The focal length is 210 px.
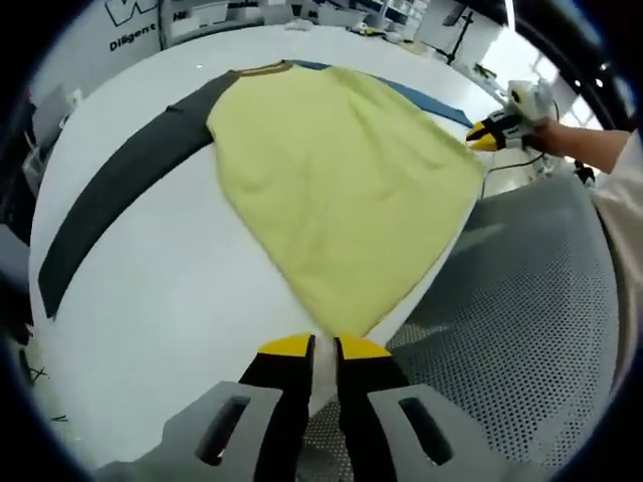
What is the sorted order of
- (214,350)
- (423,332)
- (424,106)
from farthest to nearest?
(424,106) → (423,332) → (214,350)

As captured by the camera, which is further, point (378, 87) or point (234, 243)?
point (378, 87)

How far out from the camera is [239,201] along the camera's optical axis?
16.9cm

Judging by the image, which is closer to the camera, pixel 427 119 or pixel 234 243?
pixel 234 243

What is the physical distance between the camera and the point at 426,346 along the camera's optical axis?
0.134 m

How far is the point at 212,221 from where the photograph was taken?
157mm

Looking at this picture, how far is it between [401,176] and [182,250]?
229 millimetres

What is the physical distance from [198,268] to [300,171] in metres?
0.126

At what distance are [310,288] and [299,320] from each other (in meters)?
0.025

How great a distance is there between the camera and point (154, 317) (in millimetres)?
114

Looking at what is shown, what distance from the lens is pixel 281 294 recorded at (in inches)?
5.72

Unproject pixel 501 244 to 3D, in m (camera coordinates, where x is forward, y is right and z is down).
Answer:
(0.163, 0.180, 0.004)

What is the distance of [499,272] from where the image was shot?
0.139 meters

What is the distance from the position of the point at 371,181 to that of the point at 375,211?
3.7 centimetres

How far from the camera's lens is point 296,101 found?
0.825 ft

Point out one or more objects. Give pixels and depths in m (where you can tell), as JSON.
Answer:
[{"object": "dark grey sleeve", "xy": [121, 191]}, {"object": "grey mesh chair", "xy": [532, 301]}, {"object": "blue sleeve", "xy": [422, 100], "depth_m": 0.365}, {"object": "white table", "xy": [181, 321], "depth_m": 0.120}, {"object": "yellow garment", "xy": [342, 191], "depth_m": 0.195}]

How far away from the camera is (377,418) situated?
0.046 metres

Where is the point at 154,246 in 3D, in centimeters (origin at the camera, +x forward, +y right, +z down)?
(13.6, -14.3, 0.5)
